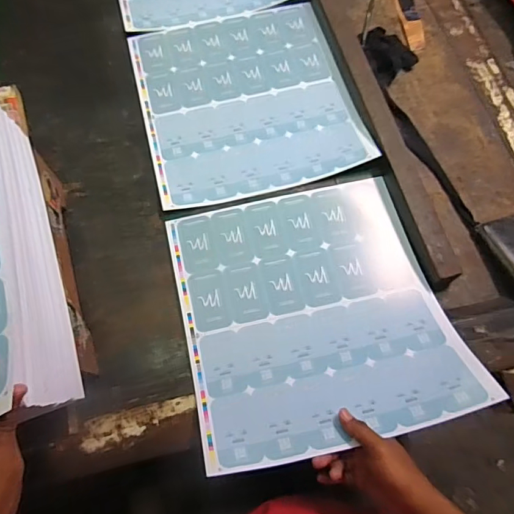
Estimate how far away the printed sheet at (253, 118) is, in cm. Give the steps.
Endpoints: (145, 128), (345, 85)
Actual span ≈ 36.2 cm
Apparent span = √((345 - 145)² + (128 - 85)²) = 205 px
Focal length ≈ 430 px
Depth = focal length · actual span / apparent span = 430 · 36.2 / 205 = 75.9 cm
